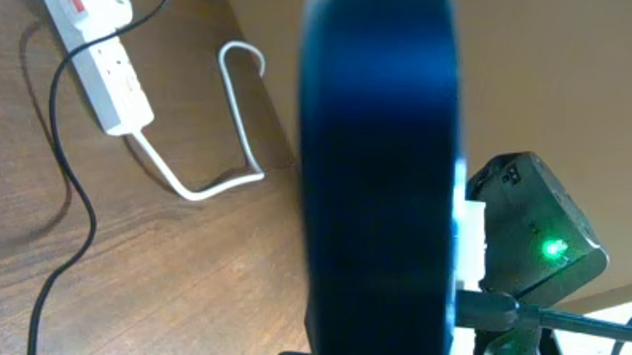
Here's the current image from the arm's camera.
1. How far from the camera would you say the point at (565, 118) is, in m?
0.808 metres
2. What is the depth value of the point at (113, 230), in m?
0.512 metres
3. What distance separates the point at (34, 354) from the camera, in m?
0.397 metres
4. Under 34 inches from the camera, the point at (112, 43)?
yes
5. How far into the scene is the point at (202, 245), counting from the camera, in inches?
24.7 inches
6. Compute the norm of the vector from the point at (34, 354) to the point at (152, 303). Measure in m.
0.132 metres
